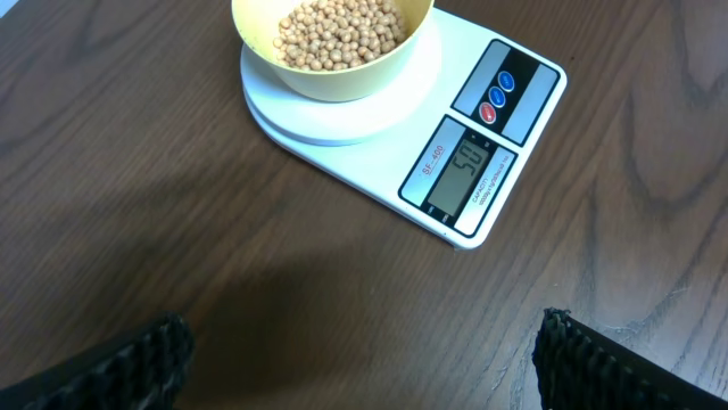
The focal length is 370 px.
Which side of the image would the display seen at (469,160) move toward on its way to the pale yellow bowl seen at (349,84), the left or the right?
left
Down or up: in the picture, where is the display seen at (469,160) compared with the pale yellow bowl seen at (349,84)?
down
In camera-relative terms, what left/right, up/down and forward/back movement carries the pale yellow bowl seen at (349,84) to the position of the scale seen at (428,144)? (in inches)
right 2.0 inches, down 1.1 inches, forward 1.3 inches
Does the display seen at (469,160) have a width larger than 2 inches?
no
